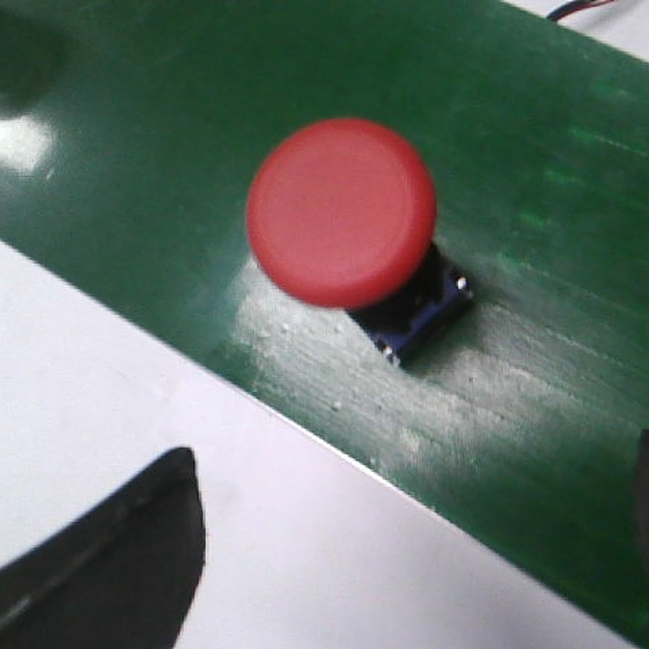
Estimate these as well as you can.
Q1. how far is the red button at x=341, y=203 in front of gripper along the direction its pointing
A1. 25 millimeters

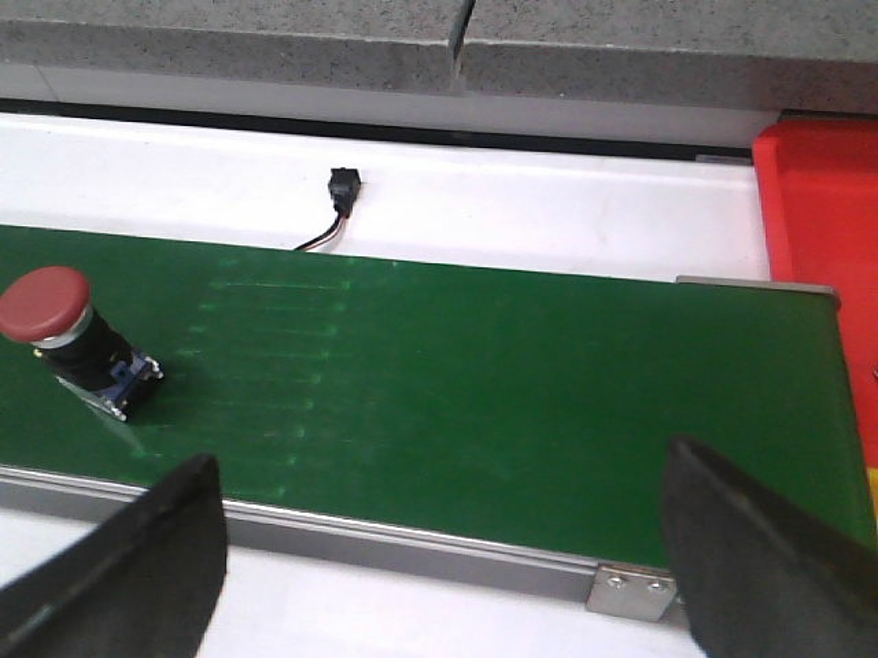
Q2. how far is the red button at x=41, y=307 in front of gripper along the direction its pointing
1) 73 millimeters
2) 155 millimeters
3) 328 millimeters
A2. 2) 155 millimeters

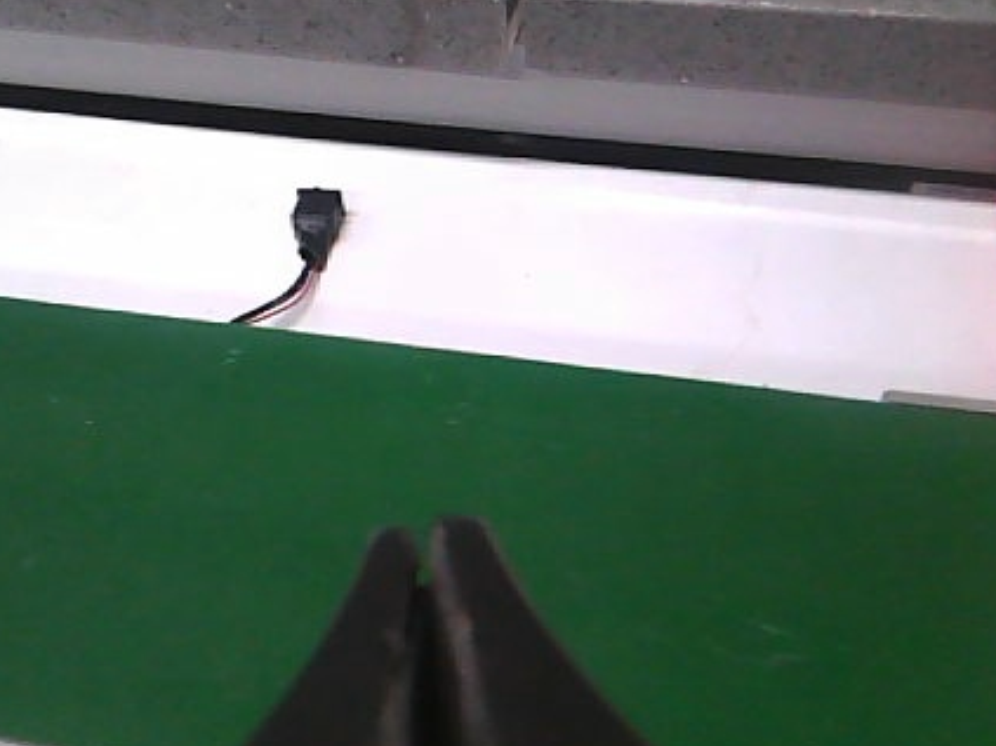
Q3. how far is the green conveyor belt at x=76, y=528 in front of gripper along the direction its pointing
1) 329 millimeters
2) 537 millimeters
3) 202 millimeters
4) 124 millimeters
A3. 3) 202 millimeters

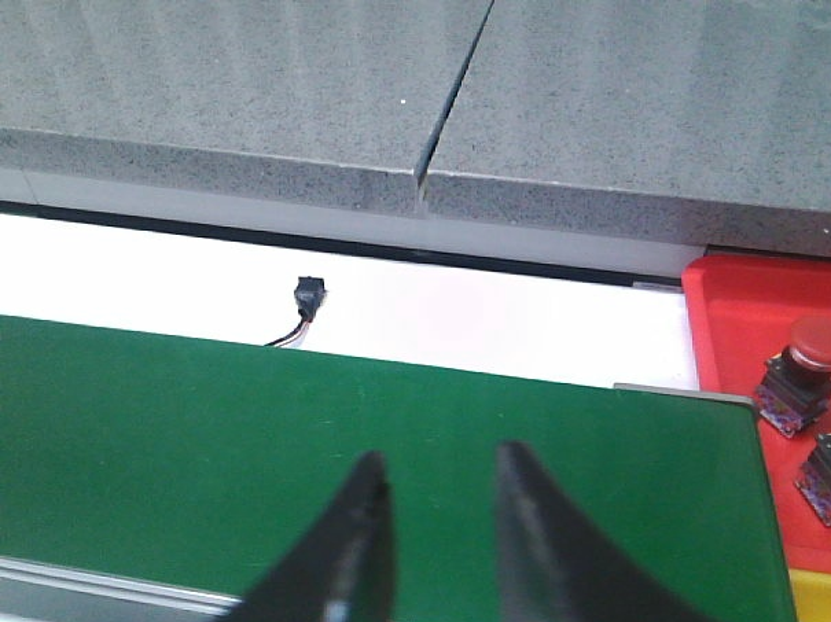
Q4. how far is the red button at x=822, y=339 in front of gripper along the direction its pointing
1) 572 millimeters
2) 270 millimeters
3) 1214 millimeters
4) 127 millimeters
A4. 2) 270 millimeters

